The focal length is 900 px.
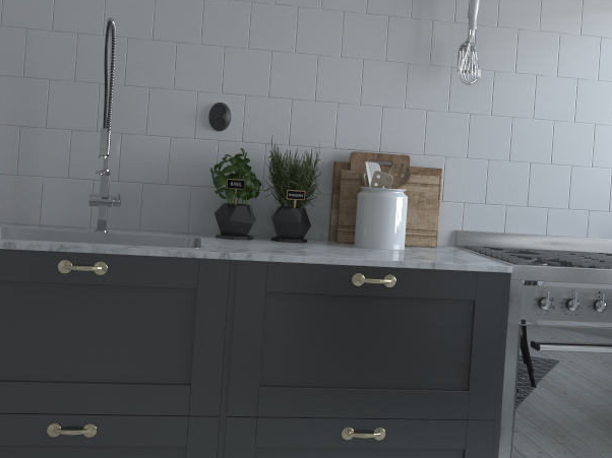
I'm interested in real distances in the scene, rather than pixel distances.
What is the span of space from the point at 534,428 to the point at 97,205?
1.58 m

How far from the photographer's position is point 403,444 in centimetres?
273

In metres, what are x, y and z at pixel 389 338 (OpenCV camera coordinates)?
(0.25, 0.33, 2.71)

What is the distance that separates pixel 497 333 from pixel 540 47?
3.94 feet

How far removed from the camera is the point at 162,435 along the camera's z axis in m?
2.64

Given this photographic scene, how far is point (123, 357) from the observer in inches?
103

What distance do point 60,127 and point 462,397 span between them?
1.62 meters

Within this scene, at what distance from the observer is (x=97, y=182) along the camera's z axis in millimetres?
3167

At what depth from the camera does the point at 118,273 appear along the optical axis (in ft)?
8.50

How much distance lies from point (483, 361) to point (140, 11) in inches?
65.2

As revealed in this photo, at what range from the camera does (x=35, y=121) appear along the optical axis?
313 cm

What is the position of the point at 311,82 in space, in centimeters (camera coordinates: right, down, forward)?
(2, -53, 323)

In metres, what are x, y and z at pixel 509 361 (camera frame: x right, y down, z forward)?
(0.63, 0.41, 2.77)

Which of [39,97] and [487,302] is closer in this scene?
[487,302]

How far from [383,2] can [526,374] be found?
1415 millimetres

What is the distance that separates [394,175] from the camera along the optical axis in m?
3.22

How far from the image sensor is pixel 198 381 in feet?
8.67

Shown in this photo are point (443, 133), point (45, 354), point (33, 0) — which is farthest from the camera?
point (443, 133)

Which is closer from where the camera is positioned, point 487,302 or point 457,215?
point 487,302

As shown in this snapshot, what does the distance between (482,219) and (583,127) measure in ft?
1.75

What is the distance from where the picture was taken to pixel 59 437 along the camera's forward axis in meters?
2.61

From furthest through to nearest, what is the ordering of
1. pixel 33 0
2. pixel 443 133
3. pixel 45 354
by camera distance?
pixel 443 133
pixel 33 0
pixel 45 354

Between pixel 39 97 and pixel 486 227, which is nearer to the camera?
pixel 39 97
